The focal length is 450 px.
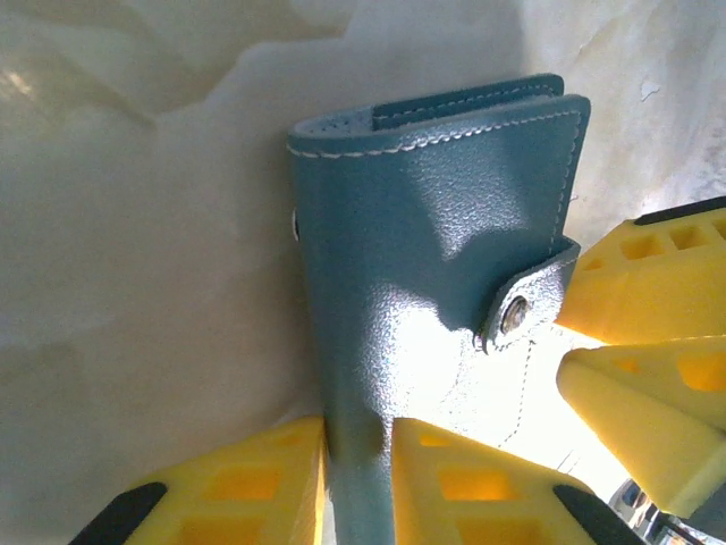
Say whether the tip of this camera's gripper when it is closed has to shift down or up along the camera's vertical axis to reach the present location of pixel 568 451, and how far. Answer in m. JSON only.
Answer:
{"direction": "down", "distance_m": 0.079}

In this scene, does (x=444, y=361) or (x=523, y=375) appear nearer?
(x=444, y=361)

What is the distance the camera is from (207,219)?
0.071 meters

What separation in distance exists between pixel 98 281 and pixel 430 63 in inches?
2.81

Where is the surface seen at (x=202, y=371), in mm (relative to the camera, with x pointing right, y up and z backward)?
(-28, -17, -81)

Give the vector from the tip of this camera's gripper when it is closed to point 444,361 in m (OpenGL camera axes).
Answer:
(0.019, 0.016, -0.004)

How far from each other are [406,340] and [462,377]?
0.028 m

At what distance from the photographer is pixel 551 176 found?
9.4 cm

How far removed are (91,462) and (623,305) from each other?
139mm

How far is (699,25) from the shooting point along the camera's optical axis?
0.538 ft

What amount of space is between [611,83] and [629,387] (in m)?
0.095

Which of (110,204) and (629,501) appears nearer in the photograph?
(110,204)

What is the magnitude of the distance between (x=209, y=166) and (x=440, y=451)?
0.059 meters

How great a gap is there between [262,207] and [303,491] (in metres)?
0.045

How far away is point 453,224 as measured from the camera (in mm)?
81

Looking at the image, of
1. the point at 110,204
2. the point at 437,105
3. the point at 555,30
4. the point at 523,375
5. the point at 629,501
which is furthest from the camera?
the point at 629,501

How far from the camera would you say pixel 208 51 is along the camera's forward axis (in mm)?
61

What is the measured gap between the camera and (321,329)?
0.079m

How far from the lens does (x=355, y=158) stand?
0.064 m

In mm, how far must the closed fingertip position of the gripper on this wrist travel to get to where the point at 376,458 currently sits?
6

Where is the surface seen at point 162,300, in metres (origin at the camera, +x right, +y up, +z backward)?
(-0.031, -0.004, -0.071)

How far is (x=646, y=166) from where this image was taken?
0.183 meters

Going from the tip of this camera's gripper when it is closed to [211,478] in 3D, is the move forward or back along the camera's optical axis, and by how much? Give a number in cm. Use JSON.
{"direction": "back", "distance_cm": 2.6}

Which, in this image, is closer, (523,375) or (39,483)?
(39,483)

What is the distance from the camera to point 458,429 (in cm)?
11.8

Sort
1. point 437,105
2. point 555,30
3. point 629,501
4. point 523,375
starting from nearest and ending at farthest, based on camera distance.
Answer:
1. point 437,105
2. point 555,30
3. point 523,375
4. point 629,501

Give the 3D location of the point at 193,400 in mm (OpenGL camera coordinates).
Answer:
(-30, -23, -82)
